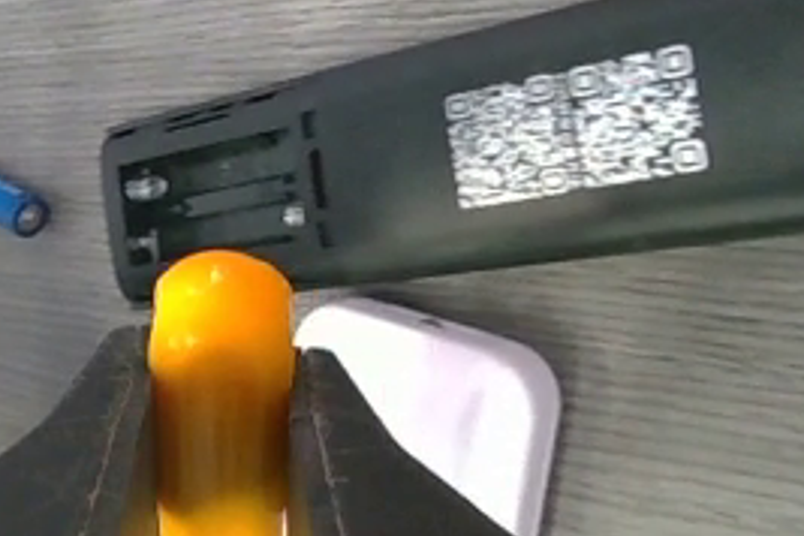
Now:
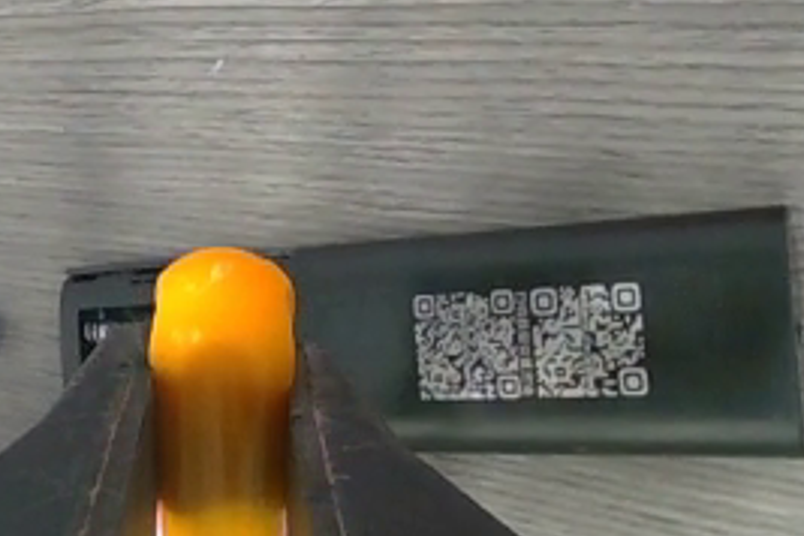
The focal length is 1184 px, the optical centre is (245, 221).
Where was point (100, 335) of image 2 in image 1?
[142, 191]
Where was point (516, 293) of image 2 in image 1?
[554, 76]
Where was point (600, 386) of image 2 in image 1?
[653, 167]
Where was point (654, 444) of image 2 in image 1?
[722, 229]
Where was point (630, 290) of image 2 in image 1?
[679, 53]
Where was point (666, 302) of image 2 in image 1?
[721, 62]
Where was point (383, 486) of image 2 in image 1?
on the gripper
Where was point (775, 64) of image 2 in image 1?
out of view
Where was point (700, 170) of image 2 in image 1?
out of view
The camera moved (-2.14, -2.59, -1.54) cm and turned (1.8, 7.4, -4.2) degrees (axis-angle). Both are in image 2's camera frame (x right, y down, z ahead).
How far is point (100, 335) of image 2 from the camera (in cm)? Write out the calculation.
Same point in image 1: (142, 191)
Lens distortion: small
Corrected for the turn = (142, 191) rotated by (-1.8, -7.4, 4.2) degrees = (-13, 215)
Shift in y = 215 - 335 = -120 px
Pixels from centre = 215 - 221 = -6 px
Depth = (focal length * move down - pixels from centre * move ahead) / shift = (1184 * (-2.59) - (-6) * (-1.54)) / (-120) = (-3066.56 - 9.24) / (-120) = -3075.8 / (-120) = 25.6 cm
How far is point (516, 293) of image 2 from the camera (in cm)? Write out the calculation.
Same point in image 1: (554, 76)
Lens distortion: small
Corrected for the turn = (554, 76) rotated by (-1.8, -7.4, 4.2) degrees = (403, 134)
Shift in y = 134 - 293 = -159 px
Pixels from centre = 134 - 221 = -87 px
Depth = (focal length * move down - pixels from centre * move ahead) / shift = (1184 * (-2.59) - (-87) * (-1.54)) / (-159) = (-3066.56 - 133.98) / (-159) = -3200.54 / (-159) = 20.1 cm
